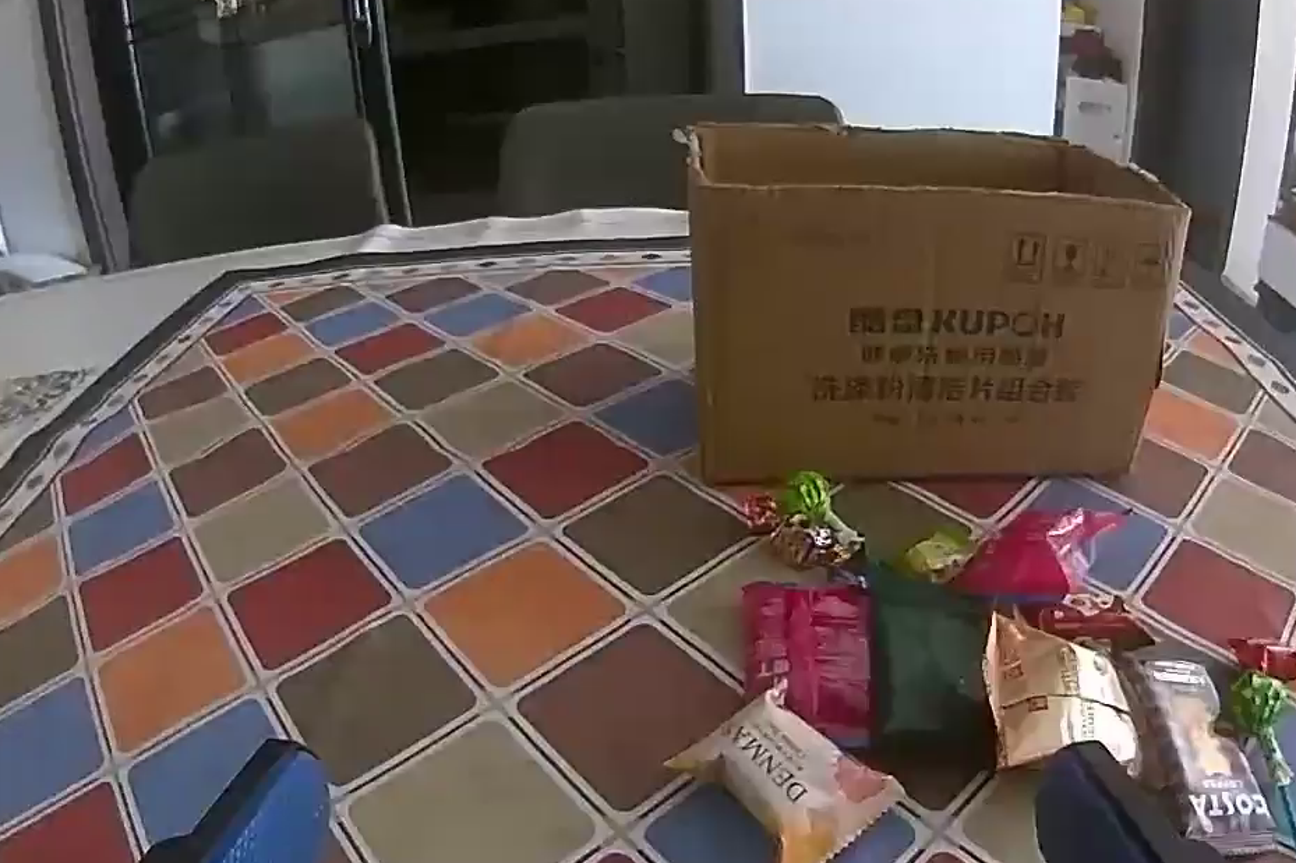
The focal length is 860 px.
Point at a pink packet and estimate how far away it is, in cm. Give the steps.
Location: (804, 635)
Opposite edges: (745, 665), (869, 665)
Size in the image = 869 − 745 = 124 px
Real size ≈ 4.5 cm
Distance from the camera = focal length × real size / size in the image = 860 × 4.5 / 124 = 31.2 cm
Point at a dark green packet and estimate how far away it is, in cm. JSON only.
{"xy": [928, 635], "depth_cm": 30.7}
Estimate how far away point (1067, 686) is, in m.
0.253
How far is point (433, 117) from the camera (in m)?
2.792
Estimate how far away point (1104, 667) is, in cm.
26.6
